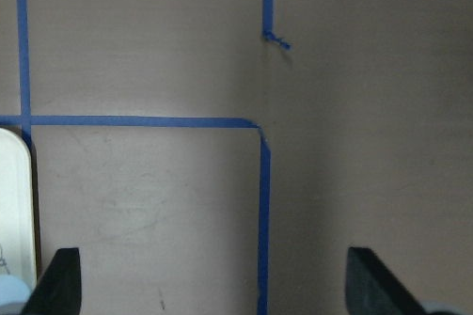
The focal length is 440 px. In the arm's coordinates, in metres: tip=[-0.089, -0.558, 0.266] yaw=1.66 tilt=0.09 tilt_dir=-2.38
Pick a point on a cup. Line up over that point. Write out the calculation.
Cup: at (3, 295)
Where the gripper would land: (213, 146)
Gap right in the picture ≈ -0.201 m
Gap up in the picture ≈ -0.137 m
Picture right, in the arm's axes = (cos(yaw), sin(yaw)) = (cos(1.66), sin(1.66)) = (-0.089, 0.996)
Picture up, in the arm's axes = (-sin(yaw), cos(yaw)) = (-0.996, -0.089)
Move = gap right × picture right + gap up × picture up = -0.201 × (-0.089, 0.996) + (-0.137) × (-0.996, -0.089) = (0.154, -0.188) m
Goal = tip + move = (-0.089, -0.558) + (0.154, -0.188) = (0.065, -0.746) m
Distance to move = √(0.154² + (-0.188)²) = 0.243 m
Lined up before the move (within 0.02 m)? 0.243 ≥ 0.02, so no
